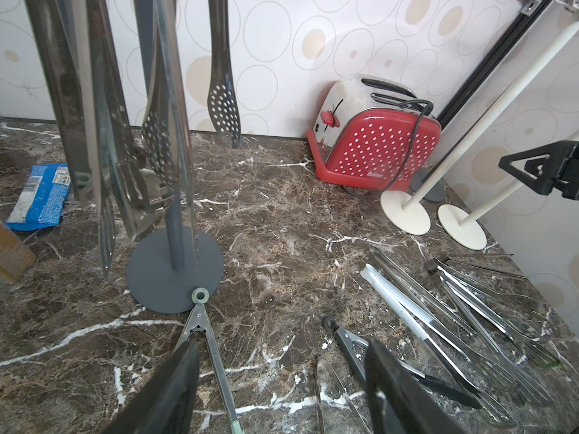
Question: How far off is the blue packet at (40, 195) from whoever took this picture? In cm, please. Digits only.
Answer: 36.0

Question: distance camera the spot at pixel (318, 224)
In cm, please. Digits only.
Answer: 52.3

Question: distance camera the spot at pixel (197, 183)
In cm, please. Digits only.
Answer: 48.6

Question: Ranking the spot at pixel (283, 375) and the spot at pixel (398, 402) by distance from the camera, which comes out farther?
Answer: spot at pixel (283, 375)

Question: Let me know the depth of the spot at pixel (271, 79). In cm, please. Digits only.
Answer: 58.5

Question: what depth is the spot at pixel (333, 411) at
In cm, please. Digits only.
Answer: 33.0

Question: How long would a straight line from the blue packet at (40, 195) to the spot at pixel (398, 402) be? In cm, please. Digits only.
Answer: 51.3

